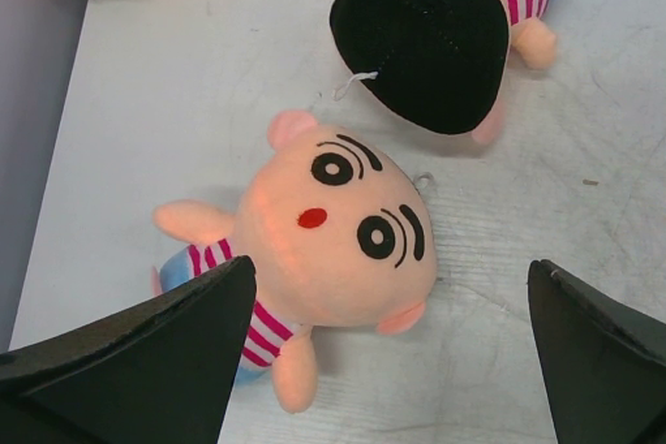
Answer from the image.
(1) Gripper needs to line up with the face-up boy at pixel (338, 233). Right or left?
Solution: Left
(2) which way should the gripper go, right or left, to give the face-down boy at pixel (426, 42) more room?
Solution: Left
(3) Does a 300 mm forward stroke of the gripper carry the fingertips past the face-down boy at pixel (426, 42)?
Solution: Yep
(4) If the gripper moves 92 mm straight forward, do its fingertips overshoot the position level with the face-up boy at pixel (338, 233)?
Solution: Yep
